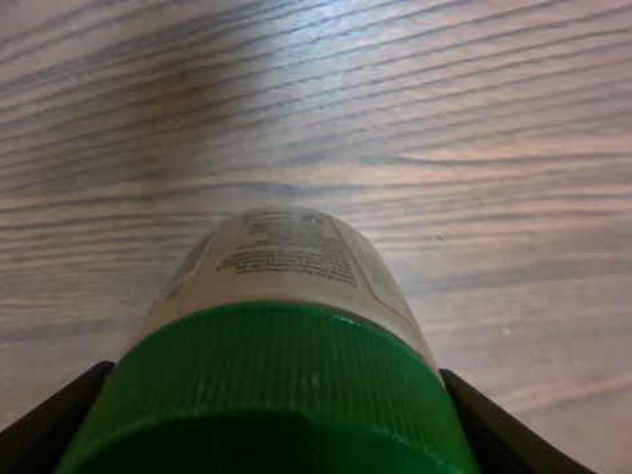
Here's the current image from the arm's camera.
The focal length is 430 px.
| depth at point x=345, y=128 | 20.4 centimeters. |
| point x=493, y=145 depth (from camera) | 21.9 centimeters. |
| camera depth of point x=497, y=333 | 26.9 centimeters. |
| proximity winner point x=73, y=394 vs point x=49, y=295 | Point x=73, y=394. |
